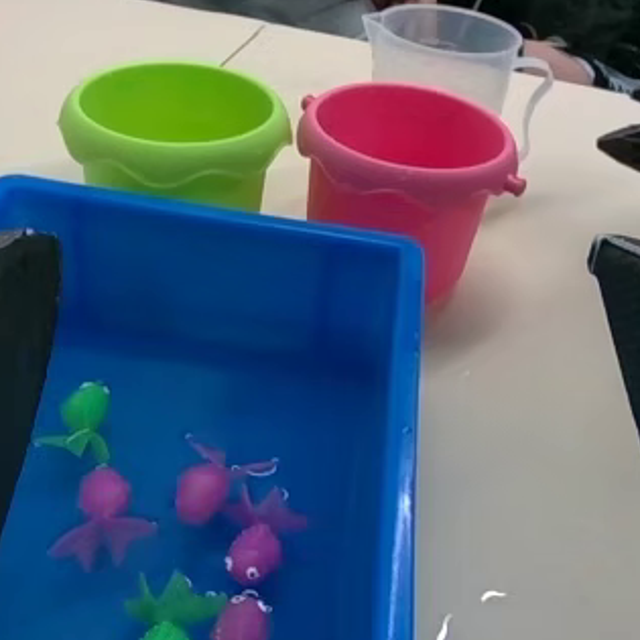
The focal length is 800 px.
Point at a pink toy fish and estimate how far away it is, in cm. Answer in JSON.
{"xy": [106, 494], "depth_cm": 27.8}
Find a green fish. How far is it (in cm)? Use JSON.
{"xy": [84, 409], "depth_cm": 30.9}
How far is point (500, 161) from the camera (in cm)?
38.3
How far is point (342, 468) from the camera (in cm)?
30.6
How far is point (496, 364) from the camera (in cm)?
39.7
